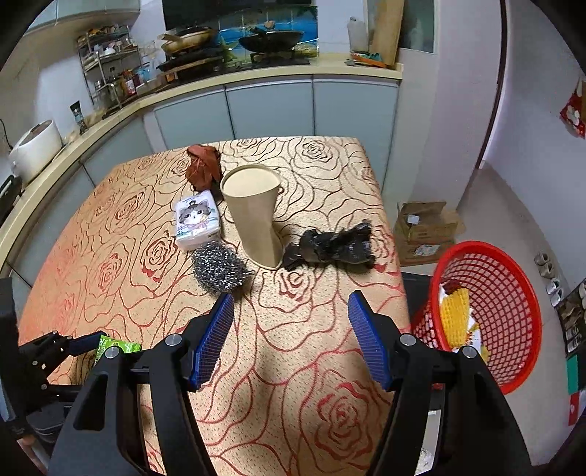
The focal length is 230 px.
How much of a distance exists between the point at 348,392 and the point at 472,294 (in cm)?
28.5

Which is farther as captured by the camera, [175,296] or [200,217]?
[200,217]

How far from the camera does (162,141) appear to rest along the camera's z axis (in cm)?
90.3

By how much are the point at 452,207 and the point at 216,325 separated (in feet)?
3.873

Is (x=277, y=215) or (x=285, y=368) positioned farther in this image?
(x=277, y=215)

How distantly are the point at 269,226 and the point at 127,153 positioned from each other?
94.0 centimetres

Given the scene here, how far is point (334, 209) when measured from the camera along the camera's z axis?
28.0cm

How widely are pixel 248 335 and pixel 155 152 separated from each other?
113.7 centimetres

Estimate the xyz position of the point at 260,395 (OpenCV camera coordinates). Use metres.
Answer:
(-0.025, 0.124, 0.149)

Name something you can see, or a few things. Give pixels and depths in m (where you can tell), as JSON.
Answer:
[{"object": "steel wool scourer", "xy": [218, 269], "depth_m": 0.189}, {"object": "upside-down paper cup", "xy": [256, 216], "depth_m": 0.186}, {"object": "crumpled brown paper", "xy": [203, 168], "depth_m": 0.257}, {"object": "kitchen counter", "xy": [256, 73], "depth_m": 0.711}, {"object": "red basket", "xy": [513, 293]}, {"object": "cardboard box", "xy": [425, 227], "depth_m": 0.827}]

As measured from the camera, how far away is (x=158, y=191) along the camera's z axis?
1.137ft

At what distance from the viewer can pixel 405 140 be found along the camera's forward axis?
0.808 m

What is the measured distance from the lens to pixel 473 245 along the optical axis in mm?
229

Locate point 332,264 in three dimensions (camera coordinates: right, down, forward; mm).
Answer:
(42, 25, 227)

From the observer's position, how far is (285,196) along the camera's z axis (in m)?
0.303

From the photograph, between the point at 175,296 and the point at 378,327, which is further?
the point at 175,296

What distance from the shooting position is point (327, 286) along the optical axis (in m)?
0.212

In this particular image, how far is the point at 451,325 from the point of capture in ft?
0.698
